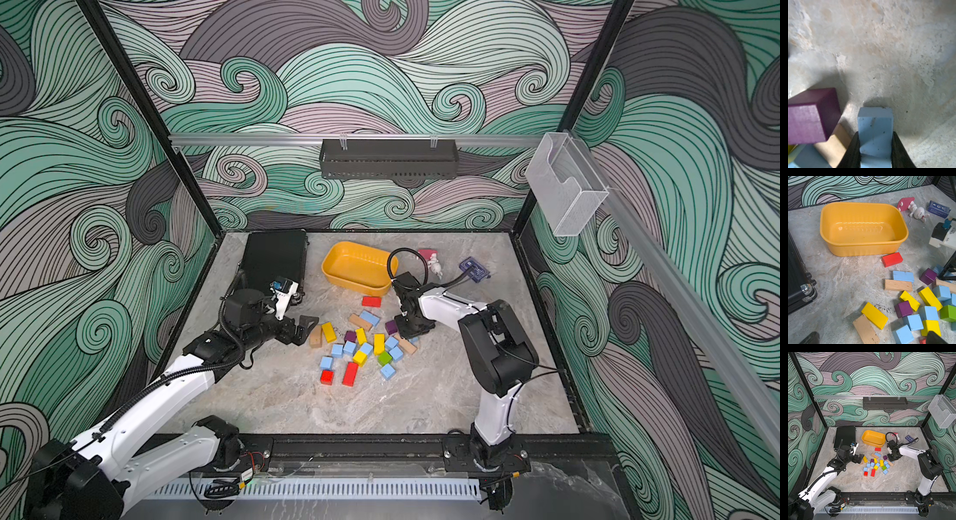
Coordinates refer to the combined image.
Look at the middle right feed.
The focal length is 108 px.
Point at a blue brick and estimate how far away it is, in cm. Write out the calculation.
Position in the image: (903, 276)
Endpoints: (892, 274), (914, 278)
Size in the image = sqrt((914 - 892)^2 + (278 - 274)^2) = 22 px
True size: about 6.3 cm
Depth = focal length * true size / size in the image = 108 * 6.3 / 22 = 30.9 cm
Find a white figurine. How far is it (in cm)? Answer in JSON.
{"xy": [918, 213], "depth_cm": 43.2}
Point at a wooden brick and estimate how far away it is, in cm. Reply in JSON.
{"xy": [866, 332], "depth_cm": 21.6}
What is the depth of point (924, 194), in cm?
57.0
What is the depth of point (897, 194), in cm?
53.4
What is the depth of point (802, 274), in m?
0.22
